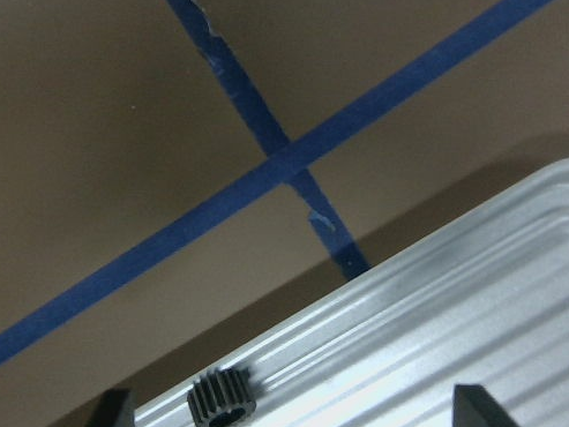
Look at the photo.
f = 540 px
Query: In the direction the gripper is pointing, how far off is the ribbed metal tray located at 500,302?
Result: Roughly 0.025 metres
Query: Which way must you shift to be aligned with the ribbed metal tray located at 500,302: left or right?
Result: Right
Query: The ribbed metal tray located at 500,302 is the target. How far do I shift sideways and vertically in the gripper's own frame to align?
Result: 0.073 metres right, 0.023 metres up
